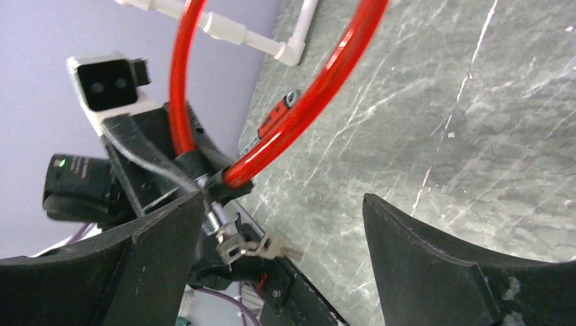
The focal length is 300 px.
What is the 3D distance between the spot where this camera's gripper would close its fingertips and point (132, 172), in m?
0.141

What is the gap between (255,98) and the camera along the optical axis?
710 mm

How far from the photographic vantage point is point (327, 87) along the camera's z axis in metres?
0.138

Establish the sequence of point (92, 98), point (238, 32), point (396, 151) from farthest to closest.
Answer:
point (238, 32) → point (396, 151) → point (92, 98)

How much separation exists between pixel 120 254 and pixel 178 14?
0.457 meters

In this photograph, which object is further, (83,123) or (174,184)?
(83,123)

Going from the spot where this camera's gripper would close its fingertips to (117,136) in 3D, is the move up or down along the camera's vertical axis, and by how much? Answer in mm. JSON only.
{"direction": "up", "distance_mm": 37}

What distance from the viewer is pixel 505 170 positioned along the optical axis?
0.851ft

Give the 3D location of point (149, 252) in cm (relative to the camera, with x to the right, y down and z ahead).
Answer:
(-4.6, 2.9, 9.3)

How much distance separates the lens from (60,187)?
26.7 cm

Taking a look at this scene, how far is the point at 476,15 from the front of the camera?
0.307m

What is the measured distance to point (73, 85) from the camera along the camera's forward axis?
21.89 inches

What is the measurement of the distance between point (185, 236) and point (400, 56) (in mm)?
356

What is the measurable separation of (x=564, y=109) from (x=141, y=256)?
310 millimetres

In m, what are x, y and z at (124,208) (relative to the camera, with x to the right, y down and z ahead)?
(-0.176, 0.048, 0.305)

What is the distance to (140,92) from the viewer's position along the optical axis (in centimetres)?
26.8

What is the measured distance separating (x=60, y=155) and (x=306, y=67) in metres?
0.404

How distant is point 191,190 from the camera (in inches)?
7.24

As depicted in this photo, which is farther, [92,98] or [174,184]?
[92,98]

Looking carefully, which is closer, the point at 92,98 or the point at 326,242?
the point at 92,98

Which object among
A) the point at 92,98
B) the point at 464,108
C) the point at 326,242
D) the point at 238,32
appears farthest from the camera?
the point at 238,32

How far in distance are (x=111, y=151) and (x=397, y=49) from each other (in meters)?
0.348

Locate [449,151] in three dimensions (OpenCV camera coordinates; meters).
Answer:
(0.161, -0.011, 0.303)

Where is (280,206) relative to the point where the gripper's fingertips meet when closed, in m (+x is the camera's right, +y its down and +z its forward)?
(-0.018, 0.063, 0.387)

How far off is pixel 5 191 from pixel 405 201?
0.706 metres

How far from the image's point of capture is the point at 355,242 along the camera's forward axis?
38.1cm

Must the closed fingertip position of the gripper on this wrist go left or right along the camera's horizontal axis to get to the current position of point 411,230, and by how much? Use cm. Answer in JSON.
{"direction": "right", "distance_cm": 4.3}
